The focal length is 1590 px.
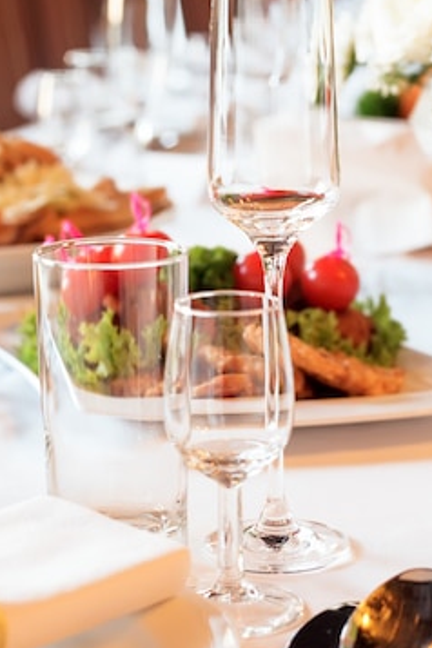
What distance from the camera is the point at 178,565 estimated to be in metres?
0.74

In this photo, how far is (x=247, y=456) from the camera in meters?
0.82

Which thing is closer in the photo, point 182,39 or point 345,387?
point 345,387

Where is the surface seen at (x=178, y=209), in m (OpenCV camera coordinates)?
(-0.04, -0.13, 1.86)

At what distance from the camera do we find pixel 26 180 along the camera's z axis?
1.65m

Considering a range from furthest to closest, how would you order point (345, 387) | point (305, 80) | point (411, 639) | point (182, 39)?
1. point (182, 39)
2. point (345, 387)
3. point (305, 80)
4. point (411, 639)

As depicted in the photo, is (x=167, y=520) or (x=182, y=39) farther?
(x=182, y=39)

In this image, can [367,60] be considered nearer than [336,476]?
No

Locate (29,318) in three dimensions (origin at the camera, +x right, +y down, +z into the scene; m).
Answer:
(-0.15, 0.00, 1.28)

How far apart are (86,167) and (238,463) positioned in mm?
1260

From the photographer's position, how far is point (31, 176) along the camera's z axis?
1.65 metres

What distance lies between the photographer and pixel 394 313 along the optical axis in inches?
57.7

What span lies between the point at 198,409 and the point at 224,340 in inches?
1.6

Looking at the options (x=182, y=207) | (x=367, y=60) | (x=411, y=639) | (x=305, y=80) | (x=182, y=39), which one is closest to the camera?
(x=411, y=639)

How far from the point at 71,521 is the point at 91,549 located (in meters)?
0.03

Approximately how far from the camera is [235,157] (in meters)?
0.93

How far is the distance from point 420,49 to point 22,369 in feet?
1.42

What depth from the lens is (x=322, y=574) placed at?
35.0 inches

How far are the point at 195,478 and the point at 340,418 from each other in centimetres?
11

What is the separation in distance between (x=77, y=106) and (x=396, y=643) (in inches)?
55.7

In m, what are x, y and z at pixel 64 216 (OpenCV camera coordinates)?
(-0.15, -0.11, 1.59)

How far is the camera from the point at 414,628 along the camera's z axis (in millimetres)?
754

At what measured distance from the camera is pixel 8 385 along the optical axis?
1270 millimetres
